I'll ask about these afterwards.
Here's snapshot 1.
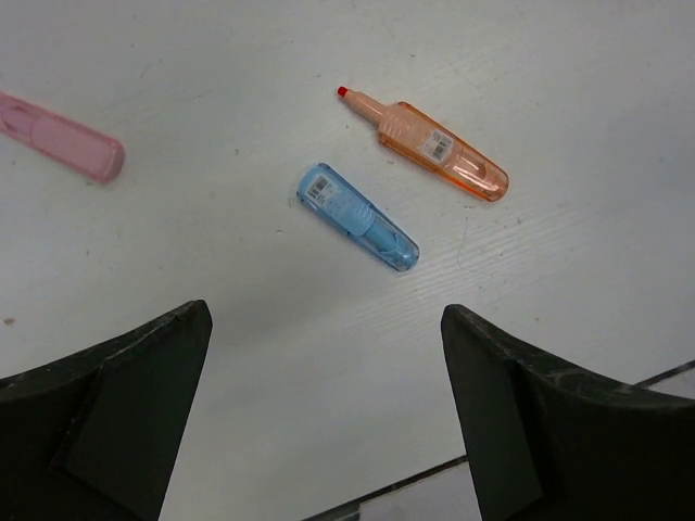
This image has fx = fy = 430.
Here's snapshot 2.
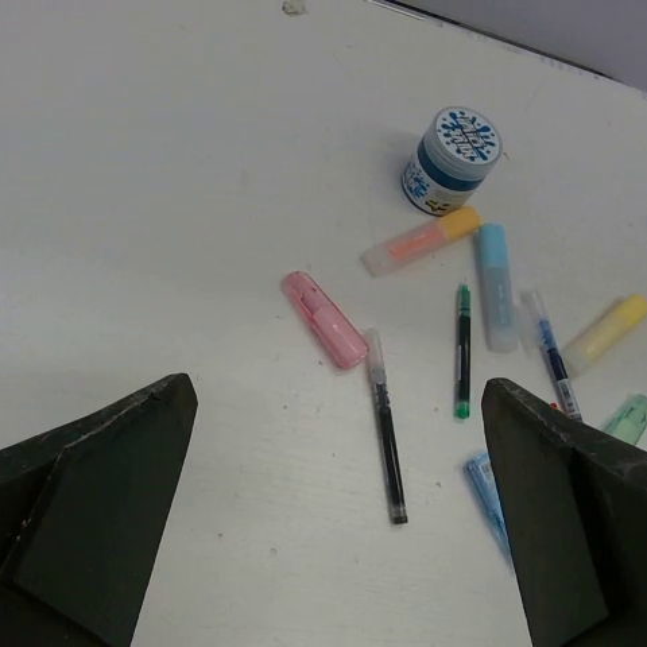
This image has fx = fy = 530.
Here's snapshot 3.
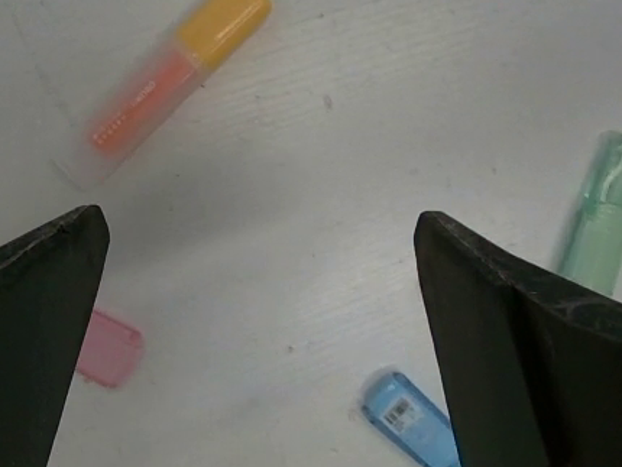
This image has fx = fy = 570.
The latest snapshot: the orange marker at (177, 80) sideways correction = 0.040 m left.
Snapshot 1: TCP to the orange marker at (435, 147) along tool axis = 0.130 m.
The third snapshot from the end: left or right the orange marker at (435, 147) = Right.
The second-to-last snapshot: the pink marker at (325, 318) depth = 0.393 m.
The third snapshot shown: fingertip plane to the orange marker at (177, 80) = 0.102 m.
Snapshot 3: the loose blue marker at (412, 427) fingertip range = 0.172 m.
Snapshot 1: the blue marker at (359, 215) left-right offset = 0.016 m right.
